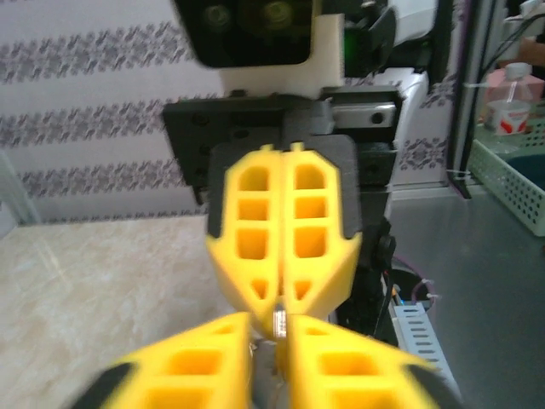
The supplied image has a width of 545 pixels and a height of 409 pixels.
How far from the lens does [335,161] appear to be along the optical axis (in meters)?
0.12

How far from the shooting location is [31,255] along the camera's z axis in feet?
2.21

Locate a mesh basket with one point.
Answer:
(510, 183)

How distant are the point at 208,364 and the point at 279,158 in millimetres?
72

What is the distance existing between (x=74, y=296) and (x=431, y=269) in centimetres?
57.7

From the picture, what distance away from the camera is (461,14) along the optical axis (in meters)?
0.57

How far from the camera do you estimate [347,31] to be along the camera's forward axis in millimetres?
220

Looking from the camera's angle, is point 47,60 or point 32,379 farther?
point 47,60

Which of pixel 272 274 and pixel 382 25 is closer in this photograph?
pixel 272 274

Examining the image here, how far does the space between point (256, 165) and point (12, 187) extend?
91.8 centimetres

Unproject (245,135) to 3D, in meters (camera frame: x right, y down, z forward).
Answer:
(-0.009, -0.029, 0.136)

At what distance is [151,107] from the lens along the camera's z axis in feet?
2.26

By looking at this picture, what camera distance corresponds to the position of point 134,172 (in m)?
0.77

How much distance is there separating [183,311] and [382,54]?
426 mm

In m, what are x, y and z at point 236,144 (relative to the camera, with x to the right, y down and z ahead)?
(-0.012, -0.024, 0.127)

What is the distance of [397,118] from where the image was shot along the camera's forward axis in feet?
0.47

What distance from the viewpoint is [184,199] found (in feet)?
2.61
